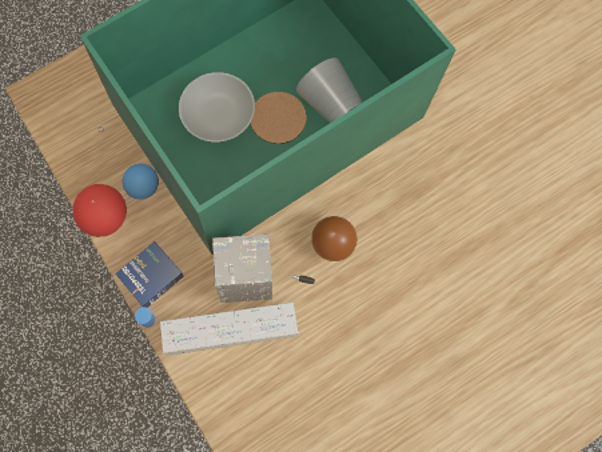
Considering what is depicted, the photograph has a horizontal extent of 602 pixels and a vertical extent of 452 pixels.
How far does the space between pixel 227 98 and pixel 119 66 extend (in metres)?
0.186

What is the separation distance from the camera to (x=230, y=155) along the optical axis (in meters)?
1.150

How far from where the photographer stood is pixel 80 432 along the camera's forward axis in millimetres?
1844

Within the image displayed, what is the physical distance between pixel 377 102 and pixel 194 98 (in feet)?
1.116

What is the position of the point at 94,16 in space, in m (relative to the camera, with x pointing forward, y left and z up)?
(2.161, 0.626, 0.633)

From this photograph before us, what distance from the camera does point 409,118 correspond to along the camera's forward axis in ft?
3.697

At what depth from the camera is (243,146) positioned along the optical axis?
1155 millimetres

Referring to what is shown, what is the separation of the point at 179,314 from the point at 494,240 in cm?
48.0

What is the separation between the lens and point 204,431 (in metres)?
1.042

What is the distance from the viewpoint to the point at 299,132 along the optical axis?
3.806 feet

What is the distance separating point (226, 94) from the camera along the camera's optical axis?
46.10 inches

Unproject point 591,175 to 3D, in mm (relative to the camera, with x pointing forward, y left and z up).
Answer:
(1167, -444, 79)

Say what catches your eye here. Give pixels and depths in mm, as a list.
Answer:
- coaster (278, 118): 1166 mm
- box (228, 328): 1041 mm
- ball (140, 182): 1080 mm

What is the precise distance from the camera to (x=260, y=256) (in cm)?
97.8
